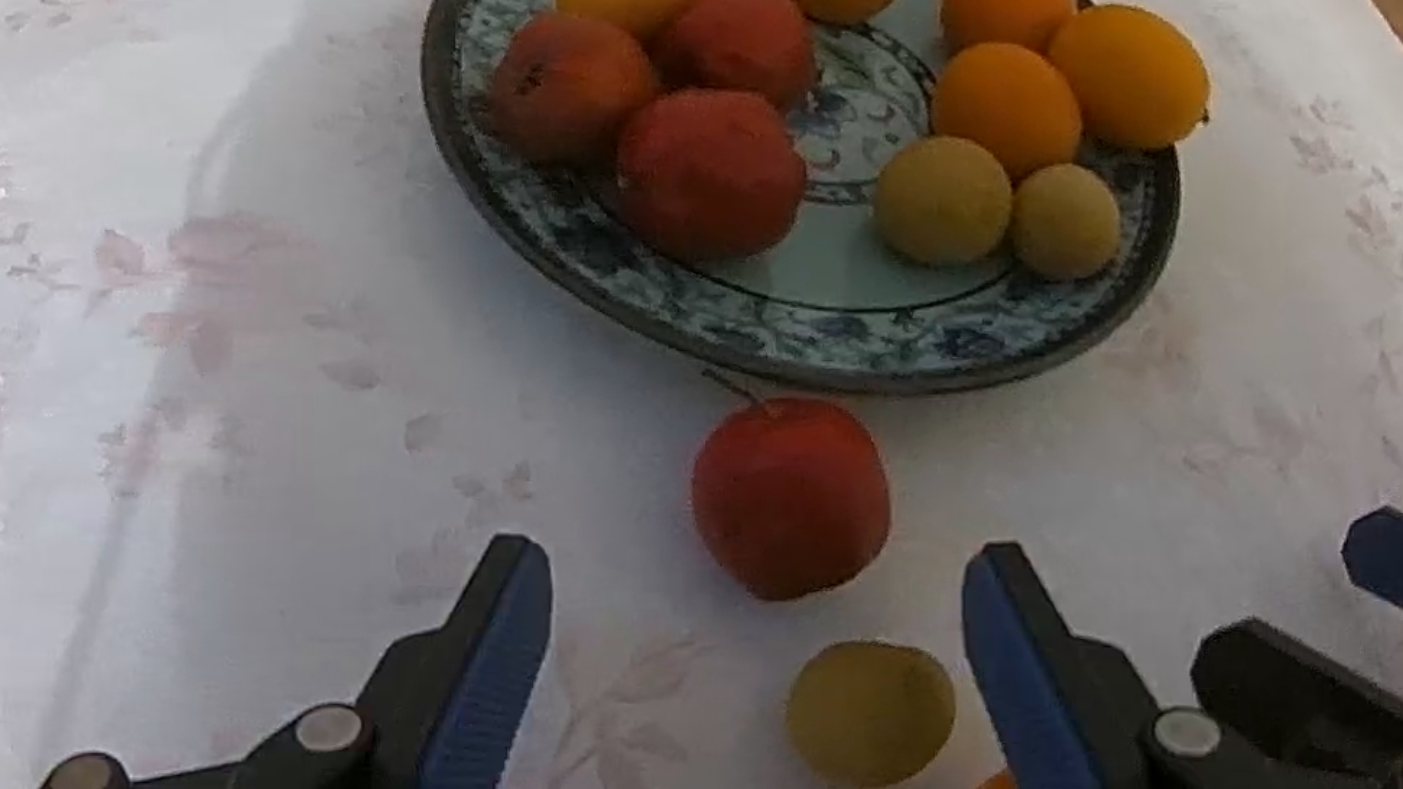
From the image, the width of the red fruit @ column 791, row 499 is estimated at 2.9 cm.
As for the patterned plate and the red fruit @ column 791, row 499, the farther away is the patterned plate.
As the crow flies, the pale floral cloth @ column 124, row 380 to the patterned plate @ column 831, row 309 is 13.9 cm.
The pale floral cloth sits 13.9 cm from the camera.
